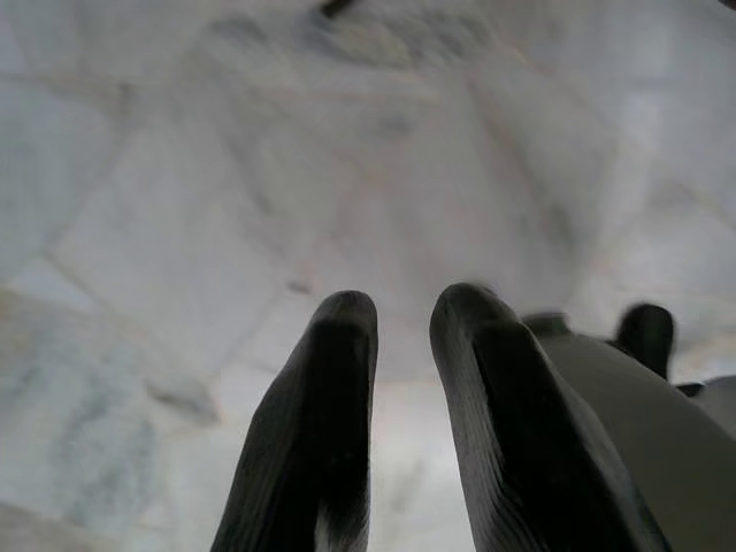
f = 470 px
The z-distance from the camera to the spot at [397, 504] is 65.1 cm.
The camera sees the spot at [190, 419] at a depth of 67.3 cm.
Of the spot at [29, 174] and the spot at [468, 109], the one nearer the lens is the spot at [468, 109].
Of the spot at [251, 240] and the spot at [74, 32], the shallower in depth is the spot at [251, 240].
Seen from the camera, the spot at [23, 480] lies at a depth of 75.3 cm.
